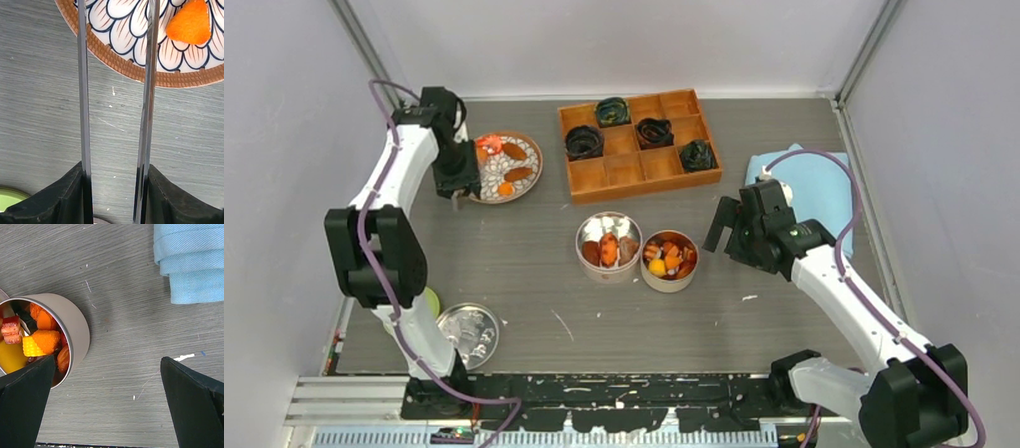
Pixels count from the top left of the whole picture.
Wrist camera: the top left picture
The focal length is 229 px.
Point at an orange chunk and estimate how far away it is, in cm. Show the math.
Position in the image: (190, 23)
Edges: (169, 22), (209, 22)
Span in pixels = 209 - 169 = 40 px
True span ≈ 3.1 cm
Distance from the camera = focal length × true span / span in pixels = 229 × 3.1 / 40 = 17.7 cm
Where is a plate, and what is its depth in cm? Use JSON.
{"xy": [187, 81], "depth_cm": 19.2}
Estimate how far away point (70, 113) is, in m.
0.247
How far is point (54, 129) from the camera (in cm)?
25.8
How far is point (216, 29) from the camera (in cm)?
19.2
